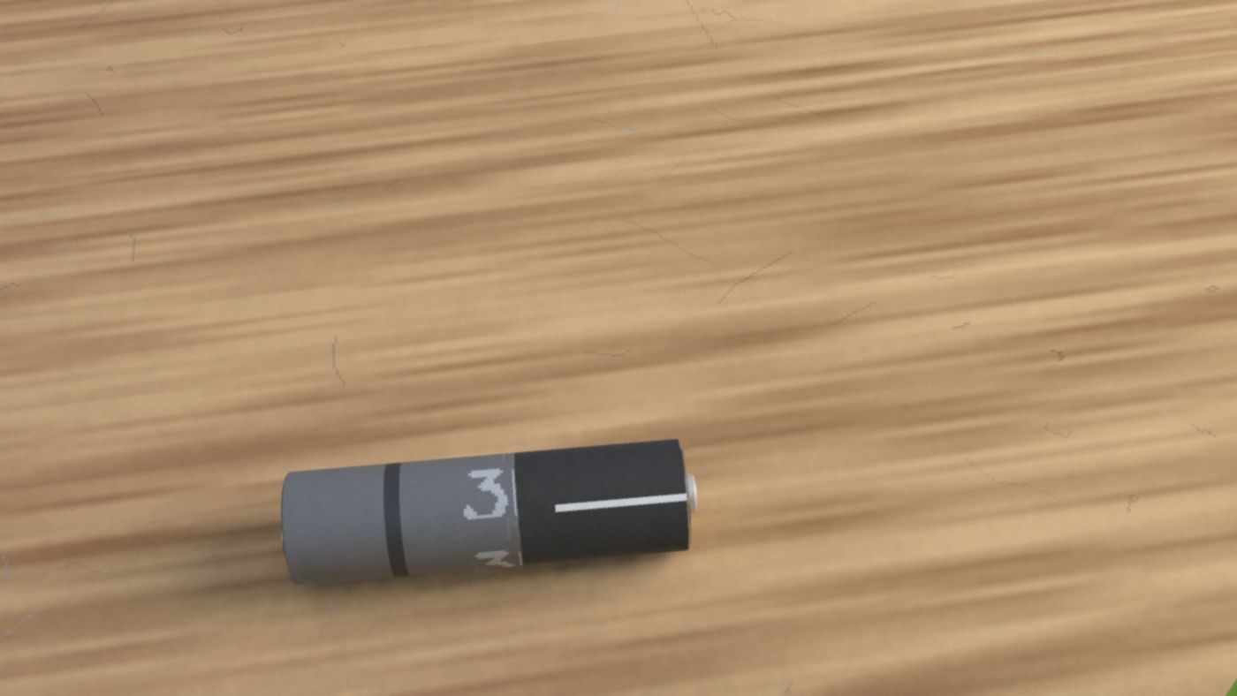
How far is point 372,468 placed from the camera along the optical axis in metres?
0.18

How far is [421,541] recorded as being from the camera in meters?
0.18

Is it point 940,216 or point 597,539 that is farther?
point 940,216

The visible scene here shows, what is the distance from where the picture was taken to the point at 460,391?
0.685 ft

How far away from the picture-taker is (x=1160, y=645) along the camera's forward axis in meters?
0.18

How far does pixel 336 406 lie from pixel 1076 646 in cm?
10.3

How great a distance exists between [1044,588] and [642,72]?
11.3cm

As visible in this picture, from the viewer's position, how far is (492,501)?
18.0 cm

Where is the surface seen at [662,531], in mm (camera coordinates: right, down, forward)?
(5, 23, 182)

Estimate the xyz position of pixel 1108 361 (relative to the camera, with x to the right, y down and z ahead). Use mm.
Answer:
(70, 2, 210)

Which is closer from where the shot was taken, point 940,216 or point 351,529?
point 351,529

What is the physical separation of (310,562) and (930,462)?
83 millimetres

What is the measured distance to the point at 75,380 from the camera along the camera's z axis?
21.2 centimetres

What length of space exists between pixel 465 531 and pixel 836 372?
61 millimetres

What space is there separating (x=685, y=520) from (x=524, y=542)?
0.065ft

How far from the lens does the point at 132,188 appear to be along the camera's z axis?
23.7 centimetres

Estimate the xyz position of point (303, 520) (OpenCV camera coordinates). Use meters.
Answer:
(-0.038, 0.021, 0.179)

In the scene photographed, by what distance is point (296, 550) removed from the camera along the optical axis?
0.18 meters

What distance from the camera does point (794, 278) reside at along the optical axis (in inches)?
8.72

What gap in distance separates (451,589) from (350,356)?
4.3 cm
